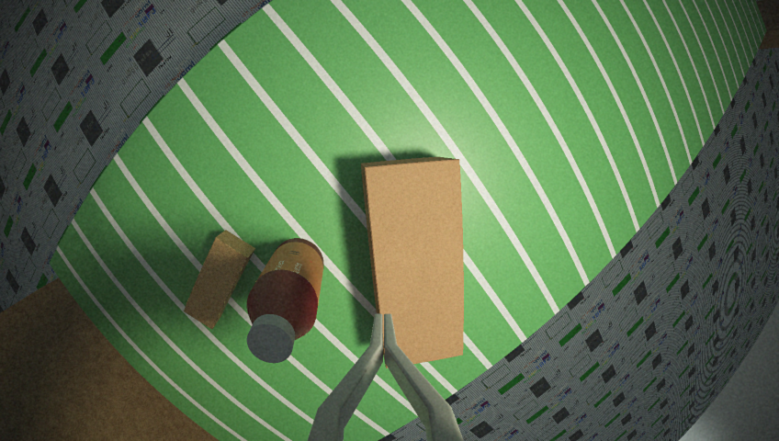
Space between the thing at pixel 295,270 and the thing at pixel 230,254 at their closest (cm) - 2.1 centimetres
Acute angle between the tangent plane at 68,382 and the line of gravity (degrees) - 0°
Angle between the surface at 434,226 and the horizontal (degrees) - 0°
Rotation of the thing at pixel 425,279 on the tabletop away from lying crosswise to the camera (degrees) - 85°
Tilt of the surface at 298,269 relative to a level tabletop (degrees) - 90°
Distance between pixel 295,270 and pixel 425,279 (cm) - 11.2 centimetres
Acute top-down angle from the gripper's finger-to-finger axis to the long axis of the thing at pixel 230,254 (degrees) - 56°
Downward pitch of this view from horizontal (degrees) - 75°
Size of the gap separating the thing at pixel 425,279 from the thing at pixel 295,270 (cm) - 4.8 centimetres
